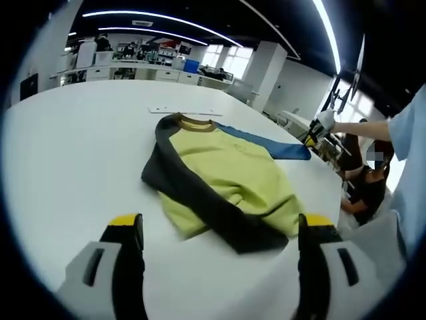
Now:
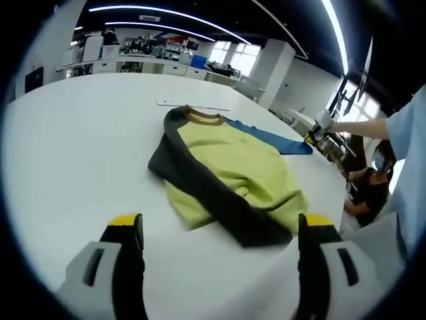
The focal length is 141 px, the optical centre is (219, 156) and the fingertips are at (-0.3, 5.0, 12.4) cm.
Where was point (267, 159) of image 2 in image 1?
[260, 164]
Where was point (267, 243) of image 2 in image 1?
[262, 248]
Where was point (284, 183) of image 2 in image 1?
[278, 187]
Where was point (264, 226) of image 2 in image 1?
[258, 232]
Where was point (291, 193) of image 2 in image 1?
[285, 197]
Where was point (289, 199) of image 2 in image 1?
[283, 203]
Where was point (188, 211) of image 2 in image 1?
[183, 221]
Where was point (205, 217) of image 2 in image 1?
[199, 226]
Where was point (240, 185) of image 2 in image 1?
[233, 192]
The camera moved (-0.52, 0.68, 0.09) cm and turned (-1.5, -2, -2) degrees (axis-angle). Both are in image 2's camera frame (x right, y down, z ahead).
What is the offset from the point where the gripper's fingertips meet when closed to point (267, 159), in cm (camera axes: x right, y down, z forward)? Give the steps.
Same point in image 1: (260, 164)
Lens distortion: small
Corrected for the turn = (260, 164) rotated by (1.5, 2, 2) degrees = (265, 162)
Shift in y = 162 - 159 = 3 px, too small to triangulate
Depth by eye ≈ 32.0 cm
Right of the camera ≈ 11.4 cm
Down from the camera ≈ 0.9 cm
From the fingertips = (right, down, depth) - fingertips = (11.4, 0.9, 32.0) - (-0.3, 5.0, 12.4) = (11.7, -4.1, 19.6) cm
Would closing now pinch that exact spot? no
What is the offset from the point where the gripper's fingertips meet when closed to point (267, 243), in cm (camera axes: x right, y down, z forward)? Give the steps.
Same point in image 1: (262, 248)
Lens distortion: too large to triangulate
Depth by eye ≈ 16.3 cm
Right of the camera ≈ 6.9 cm
Down from the camera ≈ 12.3 cm
From the fingertips = (right, down, depth) - fingertips = (6.9, 12.3, 16.3) - (-0.3, 5.0, 12.4) = (7.2, 7.3, 3.9) cm
Would closing now pinch that exact spot? no
